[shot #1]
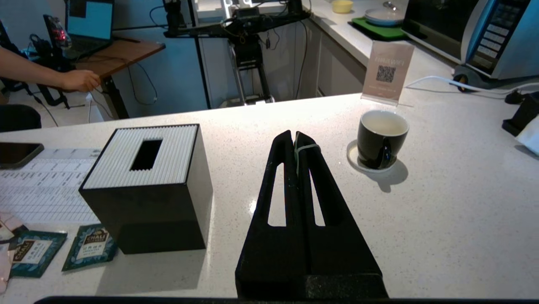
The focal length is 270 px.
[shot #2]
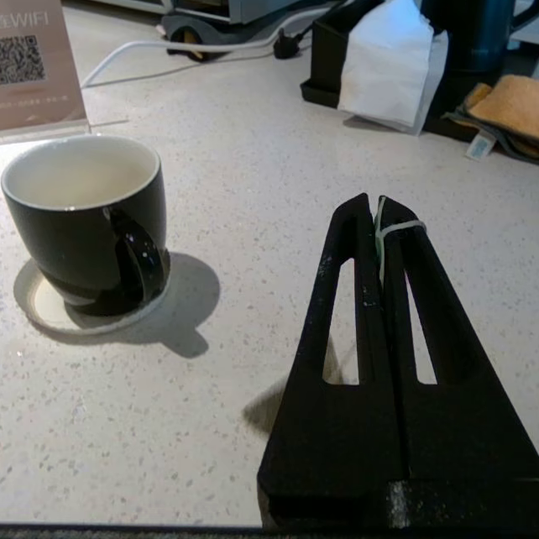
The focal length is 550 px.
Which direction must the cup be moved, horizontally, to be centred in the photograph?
right

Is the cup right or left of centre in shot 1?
right

